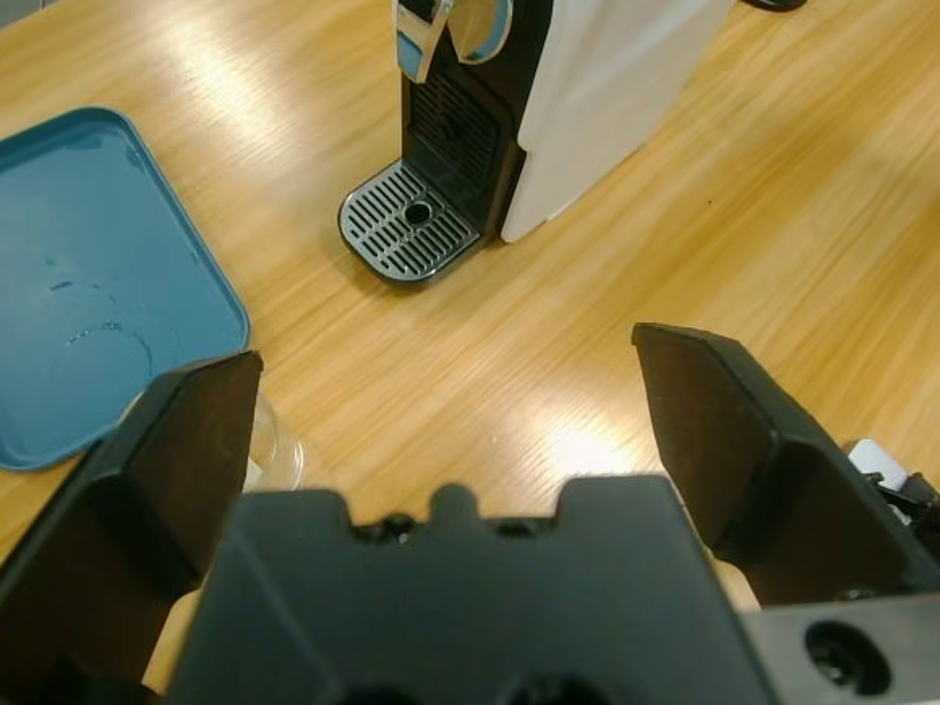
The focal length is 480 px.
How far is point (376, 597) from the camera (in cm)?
4.7
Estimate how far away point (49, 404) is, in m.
0.297
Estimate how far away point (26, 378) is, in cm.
29.9
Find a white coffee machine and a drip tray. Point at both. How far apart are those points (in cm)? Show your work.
White coffee machine: pixel (543, 72), depth ~ 21.2 cm
Drip tray: pixel (399, 226), depth ~ 32.9 cm
Difference across the image ~ 7.9 cm
Depth difference = 32.9 - 21.2 = 11.7 cm
Total distance = sqrt(difference across the image**2 + depth difference**2) = sqrt(7.9**2 + 11.7**2) = 14.1 cm
